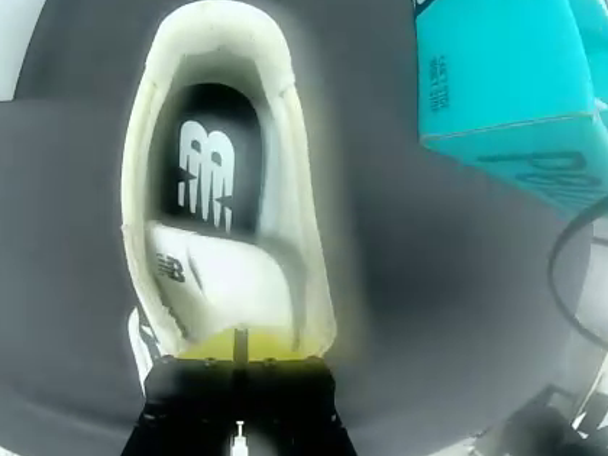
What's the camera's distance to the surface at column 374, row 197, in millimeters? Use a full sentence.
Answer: Seen from the camera, the surface at column 374, row 197 lies at a depth of 229 millimeters.
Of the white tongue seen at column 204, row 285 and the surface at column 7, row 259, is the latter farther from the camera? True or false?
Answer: true
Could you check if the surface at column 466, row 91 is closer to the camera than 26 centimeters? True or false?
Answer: true
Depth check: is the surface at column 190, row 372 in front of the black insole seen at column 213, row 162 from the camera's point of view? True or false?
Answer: true
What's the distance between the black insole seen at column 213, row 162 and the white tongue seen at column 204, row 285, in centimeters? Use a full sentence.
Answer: The direct distance between the black insole seen at column 213, row 162 and the white tongue seen at column 204, row 285 works out to 7.4 centimeters.
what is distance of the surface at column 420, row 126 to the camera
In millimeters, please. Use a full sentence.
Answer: From the viewpoint of this photo, the surface at column 420, row 126 is 233 millimeters away.
